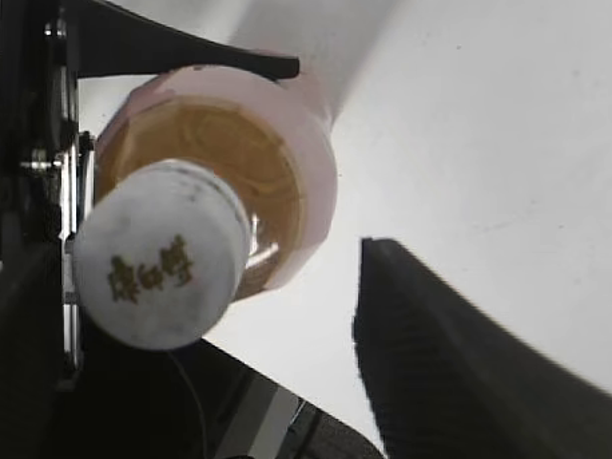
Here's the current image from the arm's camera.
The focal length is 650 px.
If you pan a magnifier downward starting at the photo's top edge, which of the bottle near (242, 151) or the white cap near (162, 248) does it pass over first?
A: the bottle B: the white cap
A
If you swept your eyes up from the bottom edge of the picture, which of the white cap near (162, 248) or the bottle near (242, 151) would you come to first?
A: the white cap B: the bottle
A
Suppose a fan blew on the white cap near (162, 248) from the side that faces away from the centre of the picture. Which way would it get pushed, right or left?
A: left B: right
B
